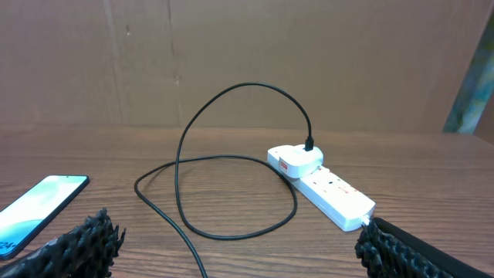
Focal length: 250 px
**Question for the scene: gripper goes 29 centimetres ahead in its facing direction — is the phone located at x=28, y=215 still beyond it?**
No.

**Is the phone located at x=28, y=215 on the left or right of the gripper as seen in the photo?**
Confirmed: left.

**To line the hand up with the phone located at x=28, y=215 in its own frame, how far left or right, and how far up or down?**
The gripper should go 30.0 centimetres left and 16.8 centimetres down.

